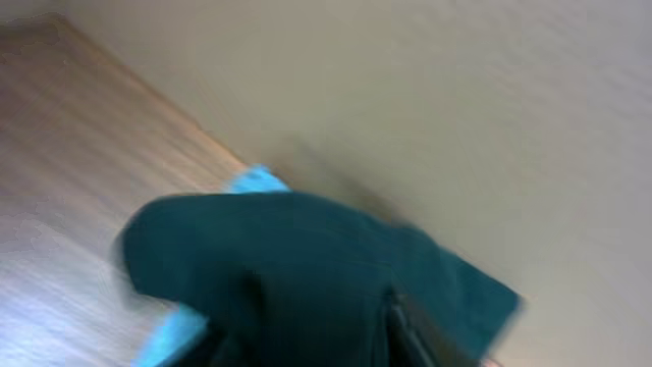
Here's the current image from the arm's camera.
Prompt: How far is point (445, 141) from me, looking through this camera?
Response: Point (445, 141) is at a depth of 18.6 cm.

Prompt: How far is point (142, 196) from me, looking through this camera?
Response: Point (142, 196) is at a depth of 24.0 cm.

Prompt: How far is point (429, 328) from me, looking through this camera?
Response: Point (429, 328) is at a depth of 6.7 cm.

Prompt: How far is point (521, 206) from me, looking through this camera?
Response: Point (521, 206) is at a depth of 19.2 cm.

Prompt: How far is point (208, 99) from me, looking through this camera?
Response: Point (208, 99) is at a depth of 26.1 cm.

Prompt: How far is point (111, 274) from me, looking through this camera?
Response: Point (111, 274) is at a depth of 20.8 cm.

